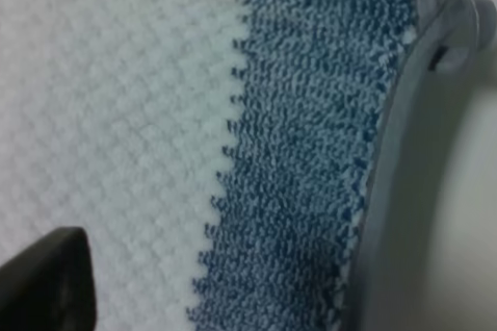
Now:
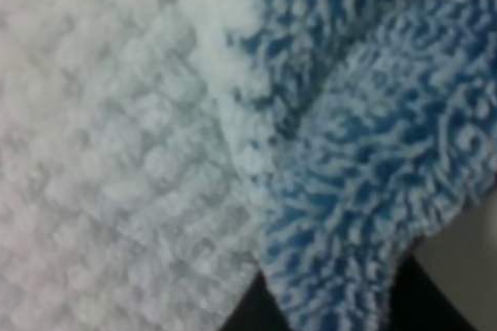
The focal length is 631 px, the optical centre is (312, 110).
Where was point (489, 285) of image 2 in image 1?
[430, 216]
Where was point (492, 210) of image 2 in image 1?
[433, 171]
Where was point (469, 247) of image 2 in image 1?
[420, 192]
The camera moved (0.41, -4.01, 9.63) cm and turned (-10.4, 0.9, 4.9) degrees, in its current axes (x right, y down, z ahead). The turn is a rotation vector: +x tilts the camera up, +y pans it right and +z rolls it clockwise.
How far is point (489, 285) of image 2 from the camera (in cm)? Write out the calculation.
Match in image 1: (430, 216)
Lens distortion: small
Corrected for the turn = (430, 216) rotated by (10.4, -0.9, -4.9) degrees = (422, 91)
Shift in y = 91 - 285 = -194 px
Pixels from centre = 91 - 110 = -19 px
Depth = (focal length × move down - pixels from centre × move ahead) / shift = (631 × (-4.01) - (-19) × 9.63) / (-194) = (-2530.31 - (-182.97)) / (-194) = -2347.34 / (-194) = 12.1 cm
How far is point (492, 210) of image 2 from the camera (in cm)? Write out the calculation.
Match in image 1: (433, 171)
Lens distortion: small
Corrected for the turn = (433, 171) rotated by (10.4, -0.9, -4.9) degrees = (423, 46)
Shift in y = 46 - 210 = -164 px
Pixels from centre = 46 - 110 = -64 px
Depth = (focal length × move down - pixels from centre × move ahead) / shift = (631 × (-4.01) - (-64) × 9.63) / (-164) = (-2530.31 - (-616.32)) / (-164) = -1913.99 / (-164) = 11.7 cm
